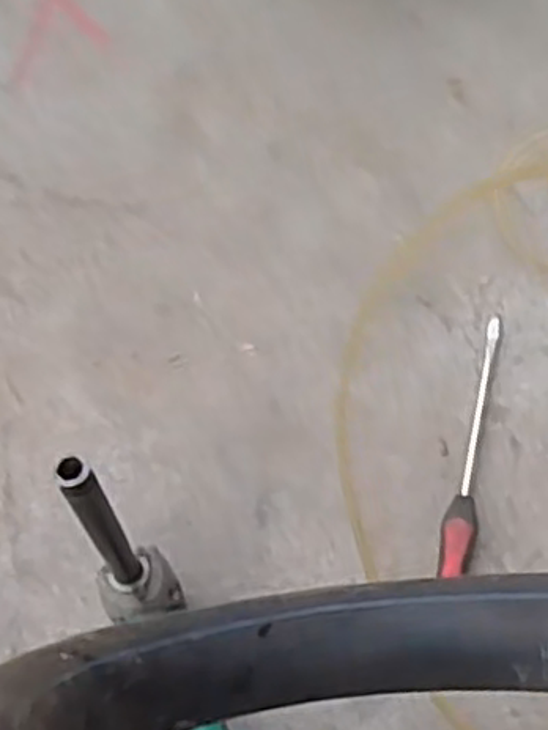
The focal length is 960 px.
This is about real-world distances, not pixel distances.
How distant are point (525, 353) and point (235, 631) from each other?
1.800 feet

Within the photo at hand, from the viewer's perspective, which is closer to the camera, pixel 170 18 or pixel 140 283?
pixel 140 283

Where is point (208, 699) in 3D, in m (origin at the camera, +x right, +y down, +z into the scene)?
(-0.029, 0.149, 0.429)

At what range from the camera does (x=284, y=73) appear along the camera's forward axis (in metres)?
1.06

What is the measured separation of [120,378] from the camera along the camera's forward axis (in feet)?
3.01

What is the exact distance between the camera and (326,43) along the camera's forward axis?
3.499 ft

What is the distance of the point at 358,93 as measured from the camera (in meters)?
1.03

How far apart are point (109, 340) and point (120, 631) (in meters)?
0.54

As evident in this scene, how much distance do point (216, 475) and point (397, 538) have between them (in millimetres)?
171

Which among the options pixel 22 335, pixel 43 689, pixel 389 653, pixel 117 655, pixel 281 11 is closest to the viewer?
pixel 43 689

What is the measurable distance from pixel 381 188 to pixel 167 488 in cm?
38.3

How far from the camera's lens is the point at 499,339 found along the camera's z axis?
0.92m

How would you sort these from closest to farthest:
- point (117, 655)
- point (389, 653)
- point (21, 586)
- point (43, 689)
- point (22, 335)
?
point (43, 689) → point (117, 655) → point (389, 653) → point (21, 586) → point (22, 335)

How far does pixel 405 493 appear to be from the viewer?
85.3cm

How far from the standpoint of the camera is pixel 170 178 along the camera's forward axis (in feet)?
3.31

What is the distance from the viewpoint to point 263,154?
3.364 ft

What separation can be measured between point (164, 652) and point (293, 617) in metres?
0.07

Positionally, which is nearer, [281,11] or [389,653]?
[389,653]

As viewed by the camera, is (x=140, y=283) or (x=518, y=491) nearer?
(x=518, y=491)

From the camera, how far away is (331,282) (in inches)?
36.86

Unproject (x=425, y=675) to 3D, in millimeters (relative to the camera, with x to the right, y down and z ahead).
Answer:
(72, 148, 457)

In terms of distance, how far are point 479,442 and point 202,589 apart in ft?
0.93

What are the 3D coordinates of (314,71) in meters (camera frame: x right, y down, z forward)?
(0.044, -0.322, 1.056)
